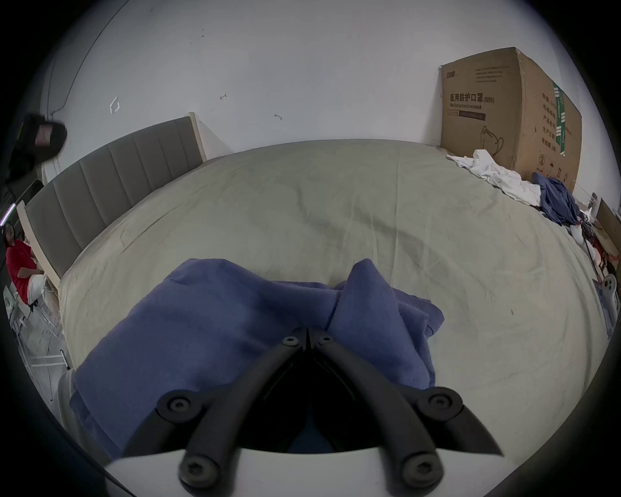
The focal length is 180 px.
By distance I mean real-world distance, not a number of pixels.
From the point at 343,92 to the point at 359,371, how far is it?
109.0 cm

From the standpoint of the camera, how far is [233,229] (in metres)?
0.282

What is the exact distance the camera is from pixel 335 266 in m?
0.202

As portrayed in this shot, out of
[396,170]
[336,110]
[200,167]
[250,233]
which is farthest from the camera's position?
[200,167]

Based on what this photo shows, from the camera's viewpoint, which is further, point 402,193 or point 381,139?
point 381,139

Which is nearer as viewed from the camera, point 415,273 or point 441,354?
point 441,354

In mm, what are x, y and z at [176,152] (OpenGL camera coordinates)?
(-804, 576, -806)

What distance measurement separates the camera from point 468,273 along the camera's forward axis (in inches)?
6.56

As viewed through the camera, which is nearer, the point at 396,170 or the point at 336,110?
the point at 396,170

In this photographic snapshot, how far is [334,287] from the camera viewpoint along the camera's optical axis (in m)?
0.180

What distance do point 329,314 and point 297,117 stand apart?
41.99 inches

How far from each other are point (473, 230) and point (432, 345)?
0.222 m

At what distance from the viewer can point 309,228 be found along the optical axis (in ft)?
0.858

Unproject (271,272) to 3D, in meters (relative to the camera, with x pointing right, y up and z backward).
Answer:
(-0.045, -0.026, -0.205)

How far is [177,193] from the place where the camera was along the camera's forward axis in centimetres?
51.4

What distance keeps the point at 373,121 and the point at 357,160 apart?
0.511m

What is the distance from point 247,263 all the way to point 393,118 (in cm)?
102.2

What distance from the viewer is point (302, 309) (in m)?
0.129

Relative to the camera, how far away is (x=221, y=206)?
1.170 ft

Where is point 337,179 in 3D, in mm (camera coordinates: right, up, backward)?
(61, 159, -399)

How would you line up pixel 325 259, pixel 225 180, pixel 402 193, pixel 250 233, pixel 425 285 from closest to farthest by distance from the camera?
pixel 425 285, pixel 325 259, pixel 250 233, pixel 402 193, pixel 225 180

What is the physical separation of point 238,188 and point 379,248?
0.369 meters

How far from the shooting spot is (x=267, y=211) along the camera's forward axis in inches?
12.32
